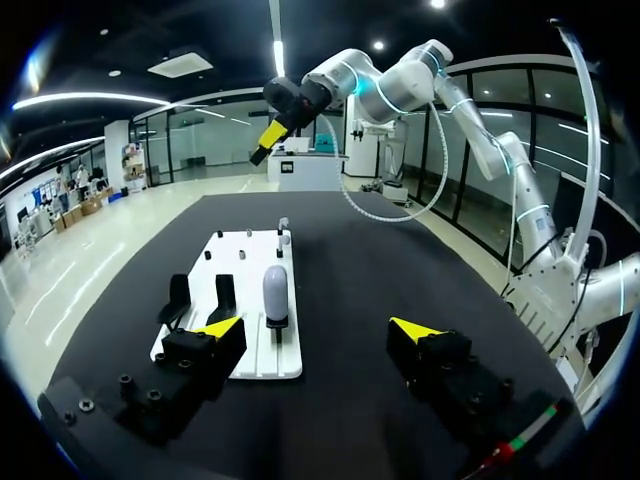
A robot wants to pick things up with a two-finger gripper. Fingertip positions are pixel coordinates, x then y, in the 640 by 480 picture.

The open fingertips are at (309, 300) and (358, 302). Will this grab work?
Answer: No

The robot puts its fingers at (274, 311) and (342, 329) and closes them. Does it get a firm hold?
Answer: No

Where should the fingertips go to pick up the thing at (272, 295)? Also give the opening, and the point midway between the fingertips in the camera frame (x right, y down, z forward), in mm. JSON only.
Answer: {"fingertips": [[253, 302], [300, 303]], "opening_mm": 44, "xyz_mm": [-42, 54, 183]}

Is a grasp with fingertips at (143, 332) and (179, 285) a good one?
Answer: No

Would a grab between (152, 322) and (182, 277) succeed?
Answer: No

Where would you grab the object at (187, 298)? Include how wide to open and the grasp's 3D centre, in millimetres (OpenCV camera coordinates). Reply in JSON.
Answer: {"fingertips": [[157, 306], [203, 310]], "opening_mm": 68, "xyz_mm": [-166, 75, 193]}

